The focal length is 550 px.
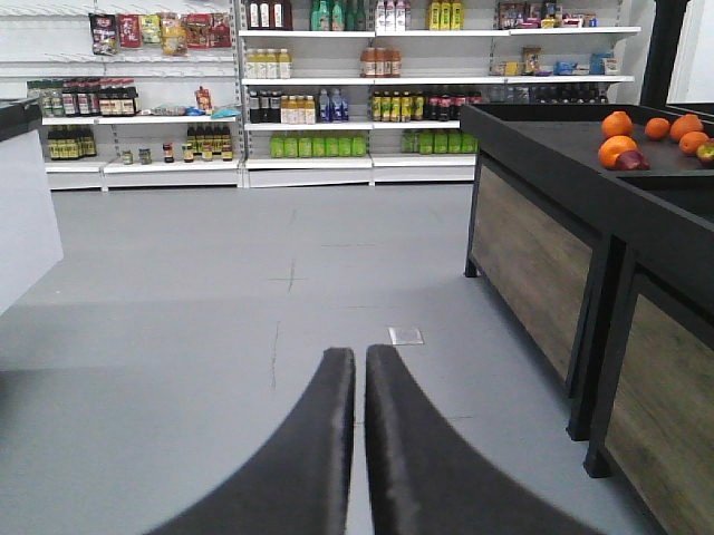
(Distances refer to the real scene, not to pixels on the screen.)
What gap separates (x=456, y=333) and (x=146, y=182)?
2739 mm

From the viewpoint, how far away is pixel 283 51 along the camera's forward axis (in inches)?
147.98

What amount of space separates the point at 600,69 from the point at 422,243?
2.288m

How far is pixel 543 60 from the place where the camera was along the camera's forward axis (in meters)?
4.228

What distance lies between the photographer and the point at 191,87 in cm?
407.9

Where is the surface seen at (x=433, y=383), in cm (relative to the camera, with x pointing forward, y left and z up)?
(176.7, -25.1, -43.1)

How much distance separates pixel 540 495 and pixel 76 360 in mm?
1522

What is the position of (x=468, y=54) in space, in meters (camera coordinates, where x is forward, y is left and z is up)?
(4.162, -0.849, 1.468)

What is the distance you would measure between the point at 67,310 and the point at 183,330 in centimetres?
53.9

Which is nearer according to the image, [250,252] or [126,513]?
[126,513]

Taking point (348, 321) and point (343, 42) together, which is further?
point (343, 42)

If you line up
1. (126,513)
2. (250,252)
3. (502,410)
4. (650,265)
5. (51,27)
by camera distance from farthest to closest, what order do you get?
(51,27)
(250,252)
(502,410)
(126,513)
(650,265)

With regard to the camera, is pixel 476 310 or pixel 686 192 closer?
pixel 686 192

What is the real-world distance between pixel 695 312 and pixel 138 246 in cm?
259.6

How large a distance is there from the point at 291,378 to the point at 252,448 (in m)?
0.332

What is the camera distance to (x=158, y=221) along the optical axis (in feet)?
10.856

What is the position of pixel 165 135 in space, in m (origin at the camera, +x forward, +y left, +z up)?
(4.102, 1.393, 0.844)

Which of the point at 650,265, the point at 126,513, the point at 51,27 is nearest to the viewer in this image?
the point at 650,265

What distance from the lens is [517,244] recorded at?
1.892 m

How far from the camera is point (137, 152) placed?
4.126m

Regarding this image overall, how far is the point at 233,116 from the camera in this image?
3899 millimetres

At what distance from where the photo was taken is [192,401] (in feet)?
5.566

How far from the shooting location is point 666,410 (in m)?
1.082
